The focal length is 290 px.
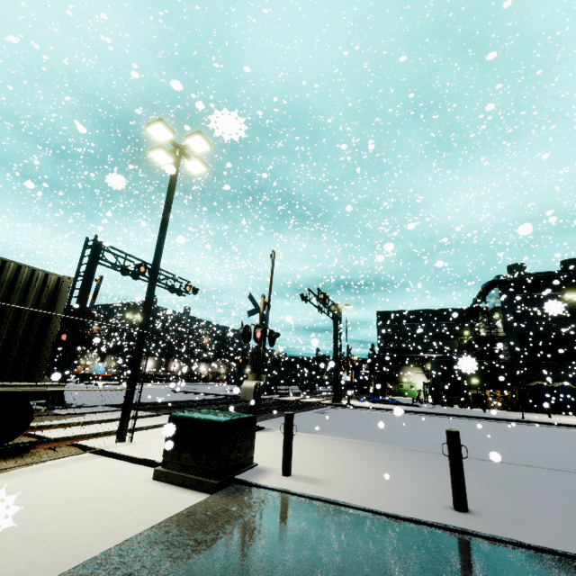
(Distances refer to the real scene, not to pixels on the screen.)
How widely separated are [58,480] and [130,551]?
3.29m

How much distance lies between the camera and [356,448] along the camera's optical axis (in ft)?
27.8

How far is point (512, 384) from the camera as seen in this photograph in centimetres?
3109

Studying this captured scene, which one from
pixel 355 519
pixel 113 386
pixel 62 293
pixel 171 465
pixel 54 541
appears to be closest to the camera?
pixel 54 541

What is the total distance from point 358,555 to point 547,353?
3848 centimetres

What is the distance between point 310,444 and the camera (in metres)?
8.77

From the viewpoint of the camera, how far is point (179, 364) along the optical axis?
211 ft

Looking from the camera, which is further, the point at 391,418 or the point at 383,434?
the point at 391,418

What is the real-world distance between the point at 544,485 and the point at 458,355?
1826 inches

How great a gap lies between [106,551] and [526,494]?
276 inches

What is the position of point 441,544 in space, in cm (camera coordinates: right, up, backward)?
(196, -328, -368)

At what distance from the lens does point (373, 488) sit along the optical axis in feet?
17.6

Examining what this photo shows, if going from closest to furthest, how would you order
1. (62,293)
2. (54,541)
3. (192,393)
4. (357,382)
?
(54,541) → (62,293) → (192,393) → (357,382)

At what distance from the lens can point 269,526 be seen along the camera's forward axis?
12.8 ft

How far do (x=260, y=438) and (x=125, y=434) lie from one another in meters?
3.87

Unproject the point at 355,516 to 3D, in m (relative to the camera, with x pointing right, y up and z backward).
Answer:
(1.02, -3.44, -4.34)

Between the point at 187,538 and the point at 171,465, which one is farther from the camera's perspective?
the point at 171,465

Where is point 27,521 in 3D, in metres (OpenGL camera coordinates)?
(-3.49, -3.13, -3.86)

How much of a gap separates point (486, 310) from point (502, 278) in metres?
9.54

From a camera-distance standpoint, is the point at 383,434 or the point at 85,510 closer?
the point at 85,510

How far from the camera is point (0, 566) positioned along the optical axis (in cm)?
298

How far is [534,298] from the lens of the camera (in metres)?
32.7

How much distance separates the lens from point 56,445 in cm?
705
